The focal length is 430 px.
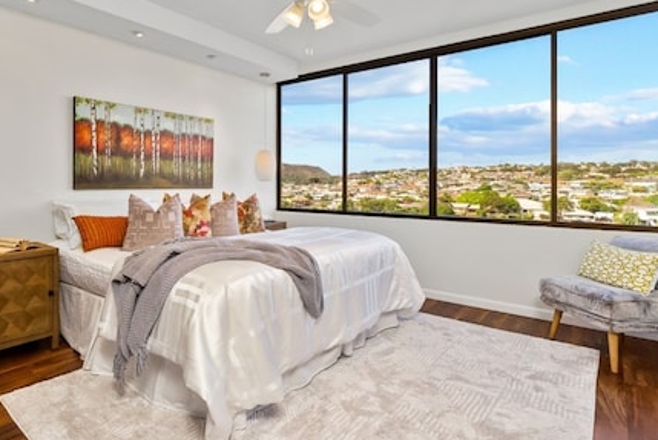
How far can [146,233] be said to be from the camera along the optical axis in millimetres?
3219

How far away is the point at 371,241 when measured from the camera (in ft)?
11.5

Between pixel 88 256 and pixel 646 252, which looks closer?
pixel 88 256

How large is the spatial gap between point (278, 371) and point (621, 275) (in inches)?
101

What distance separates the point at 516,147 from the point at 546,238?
2.89 feet

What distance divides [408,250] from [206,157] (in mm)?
2451

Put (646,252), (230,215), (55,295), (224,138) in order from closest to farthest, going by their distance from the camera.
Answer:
1. (55,295)
2. (646,252)
3. (230,215)
4. (224,138)

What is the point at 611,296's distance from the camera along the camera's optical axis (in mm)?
3097

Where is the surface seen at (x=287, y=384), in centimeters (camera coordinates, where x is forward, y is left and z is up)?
(255, 26, -94)

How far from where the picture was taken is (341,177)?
534 cm

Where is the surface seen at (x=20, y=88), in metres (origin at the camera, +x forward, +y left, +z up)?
(2.95, 2.39, 1.02)

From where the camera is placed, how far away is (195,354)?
6.45 feet

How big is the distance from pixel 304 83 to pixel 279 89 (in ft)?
1.26

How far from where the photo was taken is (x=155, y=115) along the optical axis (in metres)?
3.99

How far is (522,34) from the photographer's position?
410 cm

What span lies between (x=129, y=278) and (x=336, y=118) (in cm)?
363

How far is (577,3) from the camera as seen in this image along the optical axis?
149 inches

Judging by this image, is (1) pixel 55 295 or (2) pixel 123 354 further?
(1) pixel 55 295

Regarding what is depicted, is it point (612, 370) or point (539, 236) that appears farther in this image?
point (539, 236)

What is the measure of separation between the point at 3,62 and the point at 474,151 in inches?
167

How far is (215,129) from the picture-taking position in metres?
4.76

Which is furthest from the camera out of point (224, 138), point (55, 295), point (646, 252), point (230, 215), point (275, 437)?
point (224, 138)

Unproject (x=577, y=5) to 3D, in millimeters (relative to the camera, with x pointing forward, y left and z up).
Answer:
(3811, -2073, 1836)
